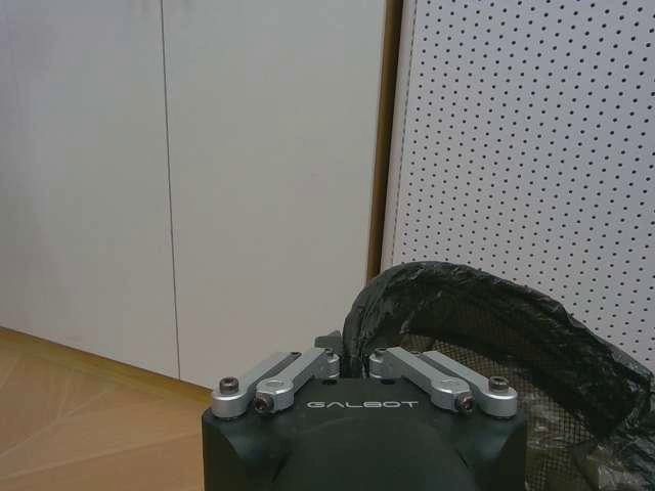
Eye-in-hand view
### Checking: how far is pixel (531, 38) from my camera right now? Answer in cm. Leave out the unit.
51.9

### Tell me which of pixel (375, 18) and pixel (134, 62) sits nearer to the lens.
pixel (375, 18)

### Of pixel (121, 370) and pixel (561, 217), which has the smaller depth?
pixel (561, 217)

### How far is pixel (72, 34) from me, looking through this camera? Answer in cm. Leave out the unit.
73.4

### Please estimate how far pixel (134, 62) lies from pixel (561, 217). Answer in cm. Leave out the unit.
73.8

